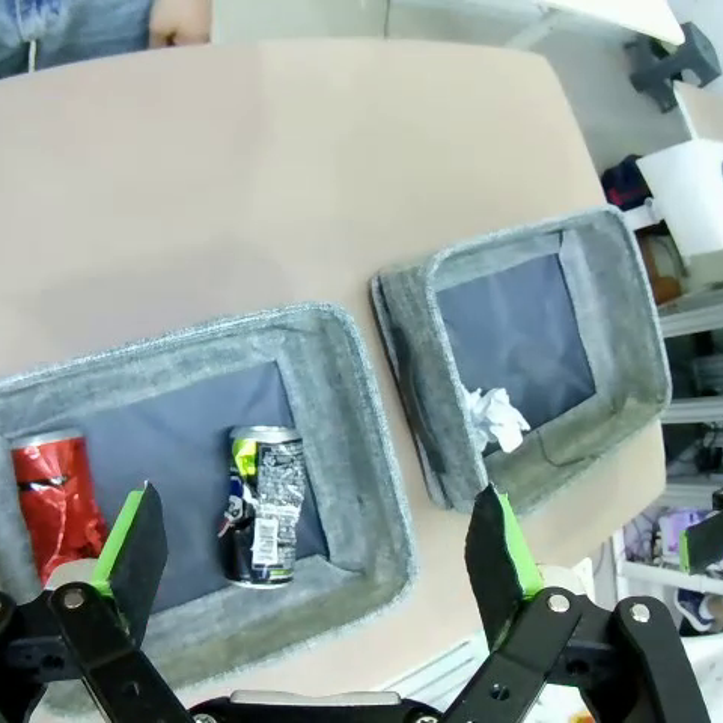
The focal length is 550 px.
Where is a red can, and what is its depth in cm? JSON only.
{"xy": [56, 488], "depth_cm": 32.4}
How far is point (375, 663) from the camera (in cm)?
43.8
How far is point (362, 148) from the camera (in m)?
0.471
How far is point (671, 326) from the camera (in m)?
1.342
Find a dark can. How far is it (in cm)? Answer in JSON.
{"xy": [270, 475], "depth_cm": 37.5}
